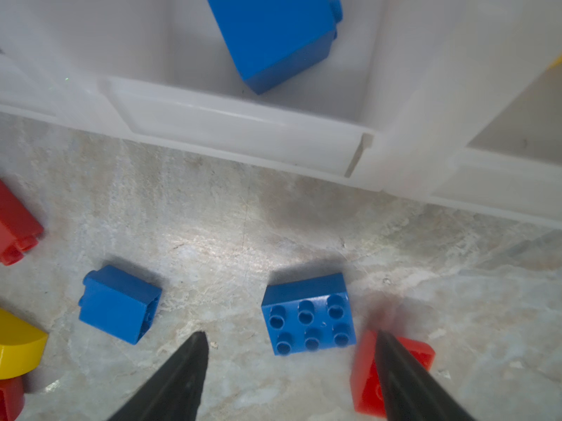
From the camera's view, which side of the blue brick near x=118, y=303 faces away from the blue cube near x=279, y=35, right or left, so a sideways reach there won't hit the blue cube near x=279, y=35?
A. left B. right
A
If the arm picks up objects in order from the right of the image to the left, which does it grab first, the blue cube near x=279, y=35 or the blue brick near x=118, y=303?
A. the blue cube B. the blue brick
A
Suppose the blue brick near x=118, y=303 and the blue cube near x=279, y=35 were shifted, keeping their distances from the camera, so it looked straight through both. Which would be in front, the blue brick near x=118, y=303 or the blue cube near x=279, y=35?
A. the blue brick B. the blue cube
B
If a robot cleared objects in order of distance from the camera, farthest first, would the blue brick near x=118, y=303 be cleared before the blue cube near x=279, y=35?
A. no B. yes
B
